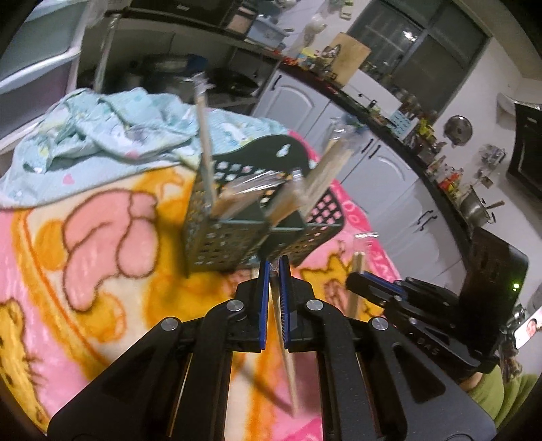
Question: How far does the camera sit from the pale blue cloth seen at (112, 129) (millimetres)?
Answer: approximately 261 millimetres

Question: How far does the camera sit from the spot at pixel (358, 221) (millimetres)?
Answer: approximately 523 millimetres

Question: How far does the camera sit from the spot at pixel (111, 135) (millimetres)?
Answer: approximately 256 millimetres

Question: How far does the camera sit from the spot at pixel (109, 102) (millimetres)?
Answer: approximately 271 millimetres

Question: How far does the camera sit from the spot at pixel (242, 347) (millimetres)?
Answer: approximately 65 millimetres

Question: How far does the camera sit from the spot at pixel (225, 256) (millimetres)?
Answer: approximately 225 millimetres

